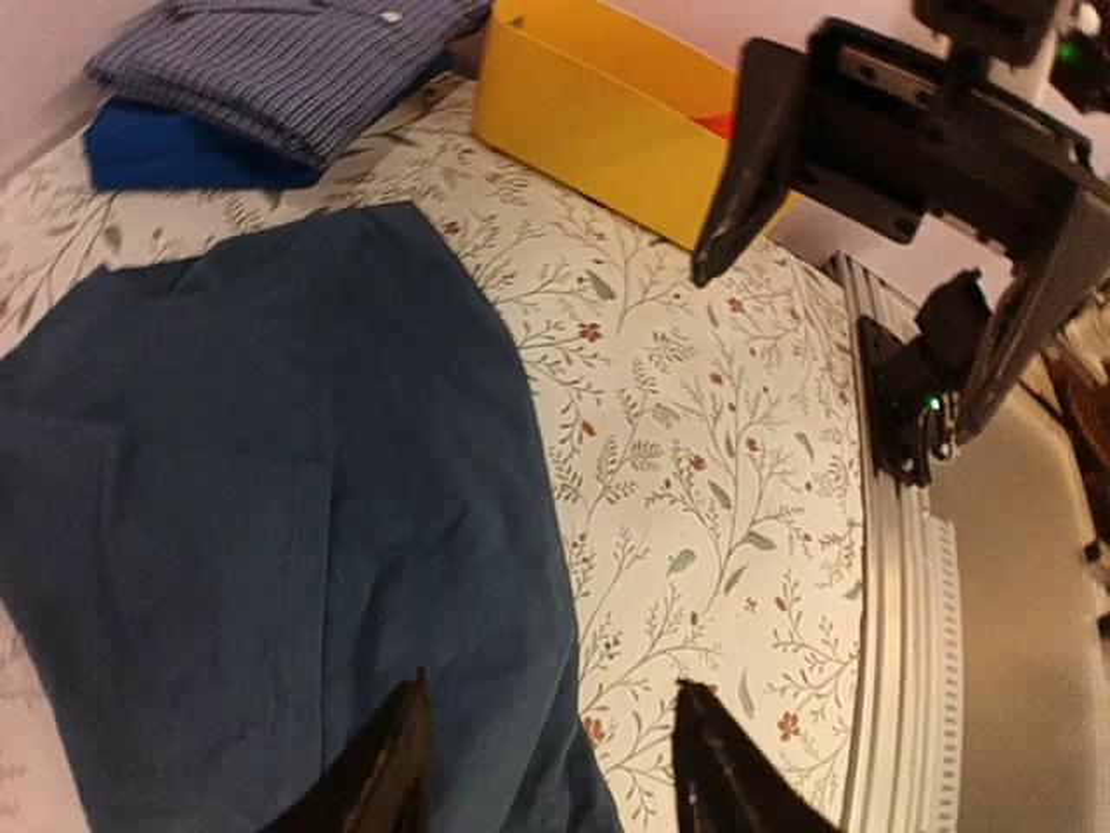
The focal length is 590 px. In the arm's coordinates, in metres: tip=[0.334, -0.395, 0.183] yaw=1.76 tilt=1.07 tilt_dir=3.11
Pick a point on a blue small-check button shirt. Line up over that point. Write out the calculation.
Blue small-check button shirt: pixel (288, 59)
Where the gripper would land: (404, 729)
Gap right in the picture ≈ -0.153 m
Gap up in the picture ≈ 0.371 m
Picture right, in the arm's axes = (cos(yaw), sin(yaw)) = (cos(1.76), sin(1.76)) = (-0.188, 0.982)
Picture up, in the arm's axes = (-sin(yaw), cos(yaw)) = (-0.982, -0.188)
Move = gap right × picture right + gap up × picture up = -0.153 × (-0.188, 0.982) + 0.371 × (-0.982, -0.188) = (-0.336, -0.220) m
Target = tip + move = (0.334, -0.395) + (-0.336, -0.220) = (-0.002, -0.615) m
Distance to move = √((-0.336)² + (-0.220)²) = 0.402 m
Lined up before moving (within 0.02 m)? 0.402 ≥ 0.02, so no
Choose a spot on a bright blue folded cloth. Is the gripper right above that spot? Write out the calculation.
Bright blue folded cloth: pixel (176, 148)
Where the gripper would land: (404, 729)
Gap right in the picture ≈ -0.213 m
Gap up in the picture ≈ 0.315 m
Picture right, in the arm's axes = (cos(yaw), sin(yaw)) = (cos(1.76), sin(1.76)) = (-0.188, 0.982)
Picture up, in the arm's axes = (-sin(yaw), cos(yaw)) = (-0.982, -0.188)
Move = gap right × picture right + gap up × picture up = -0.213 × (-0.188, 0.982) + 0.315 × (-0.982, -0.188) = (-0.269, -0.268) m
Target = tip + move = (0.334, -0.395) + (-0.269, -0.268) = (0.065, -0.663) m
Distance to move = √((-0.269)² + (-0.268)²) = 0.380 m
Lined up (within 0.02 m)? 0.380 ≥ 0.02, so no
